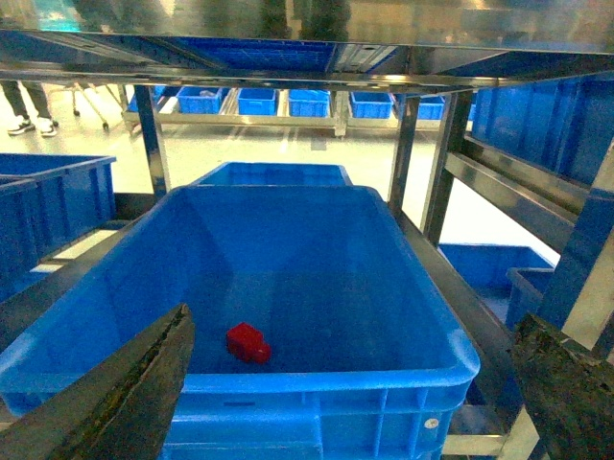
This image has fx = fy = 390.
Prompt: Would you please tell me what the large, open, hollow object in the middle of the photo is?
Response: A storage bin

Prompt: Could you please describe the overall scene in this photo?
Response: The photo looks into an open bin that holds one small item, with dark gripper fingers reaching in from the lower corners. Metal shelving or framework surrounds the bin, and more bins can be seen around and behind it. In the background there is a pale floor, and someone's legs and shoes are partly visible at the upper left.

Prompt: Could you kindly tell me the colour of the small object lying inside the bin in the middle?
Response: Red

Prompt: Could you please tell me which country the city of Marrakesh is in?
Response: Morocco

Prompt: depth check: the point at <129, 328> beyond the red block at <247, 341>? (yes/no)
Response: no

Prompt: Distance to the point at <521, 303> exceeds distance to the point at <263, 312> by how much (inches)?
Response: 6.7 inches

